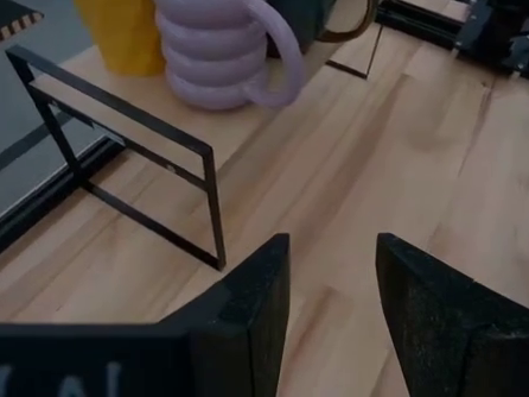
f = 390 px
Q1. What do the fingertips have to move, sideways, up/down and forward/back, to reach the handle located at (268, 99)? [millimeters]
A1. left 39 / up 16 / forward 216

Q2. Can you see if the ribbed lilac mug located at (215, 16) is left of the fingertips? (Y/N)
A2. Y

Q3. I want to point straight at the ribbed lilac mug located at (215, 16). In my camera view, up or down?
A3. up

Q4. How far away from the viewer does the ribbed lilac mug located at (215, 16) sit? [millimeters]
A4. 261

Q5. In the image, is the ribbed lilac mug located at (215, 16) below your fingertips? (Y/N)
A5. N

